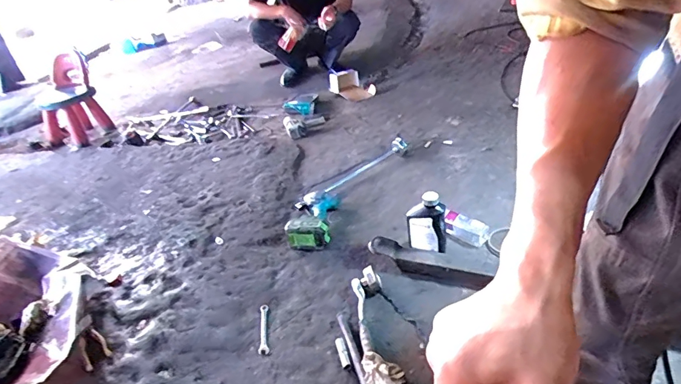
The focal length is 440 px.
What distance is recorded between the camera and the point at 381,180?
177.9cm

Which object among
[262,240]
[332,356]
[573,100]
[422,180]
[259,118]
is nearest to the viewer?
[573,100]

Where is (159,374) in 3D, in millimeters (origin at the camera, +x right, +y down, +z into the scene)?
(-443, 446, 1082)

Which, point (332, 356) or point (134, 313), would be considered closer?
point (332, 356)

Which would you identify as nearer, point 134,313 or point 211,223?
point 134,313

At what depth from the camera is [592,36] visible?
0.993ft

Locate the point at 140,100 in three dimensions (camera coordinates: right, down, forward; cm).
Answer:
(-118.3, -54.2, 262.1)

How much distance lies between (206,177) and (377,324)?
1.05 m

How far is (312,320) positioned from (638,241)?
2.958ft

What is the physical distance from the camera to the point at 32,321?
1200 mm

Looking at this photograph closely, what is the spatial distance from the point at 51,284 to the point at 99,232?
12.70 inches

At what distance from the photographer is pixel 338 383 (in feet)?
3.37

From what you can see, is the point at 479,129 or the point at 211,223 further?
the point at 479,129

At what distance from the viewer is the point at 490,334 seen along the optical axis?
0.26 m

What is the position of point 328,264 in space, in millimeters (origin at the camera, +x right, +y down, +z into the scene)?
(-39, 228, 1396)

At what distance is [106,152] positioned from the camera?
2011 millimetres

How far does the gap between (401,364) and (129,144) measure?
1.70m

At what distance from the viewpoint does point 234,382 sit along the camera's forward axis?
1.06 m

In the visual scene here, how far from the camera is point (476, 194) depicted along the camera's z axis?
164.0 cm

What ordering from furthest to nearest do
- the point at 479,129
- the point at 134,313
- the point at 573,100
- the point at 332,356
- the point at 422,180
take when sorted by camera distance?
the point at 479,129
the point at 422,180
the point at 134,313
the point at 332,356
the point at 573,100

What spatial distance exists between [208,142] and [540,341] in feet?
7.07

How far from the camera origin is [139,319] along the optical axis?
4.077 feet

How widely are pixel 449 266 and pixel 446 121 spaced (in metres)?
1.04
